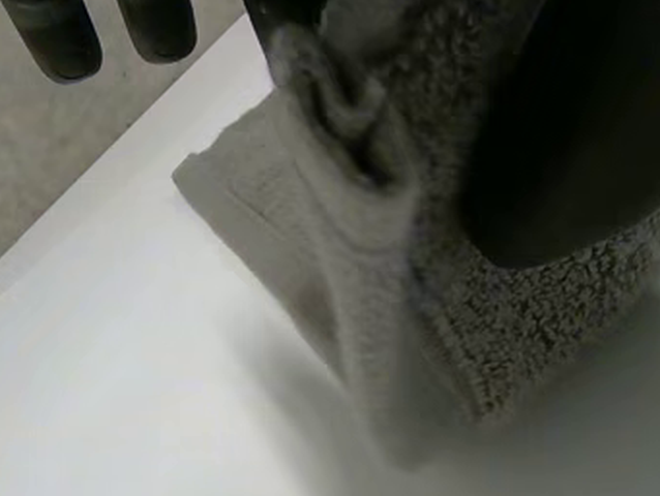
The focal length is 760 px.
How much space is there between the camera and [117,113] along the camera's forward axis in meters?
0.667

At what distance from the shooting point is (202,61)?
0.668m

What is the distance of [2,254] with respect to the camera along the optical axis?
65.7cm

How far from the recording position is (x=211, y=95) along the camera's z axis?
0.583m

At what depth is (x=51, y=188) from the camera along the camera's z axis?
2.168 ft

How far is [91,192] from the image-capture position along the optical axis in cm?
61.1

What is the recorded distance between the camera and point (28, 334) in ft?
1.587

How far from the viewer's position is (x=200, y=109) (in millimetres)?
577
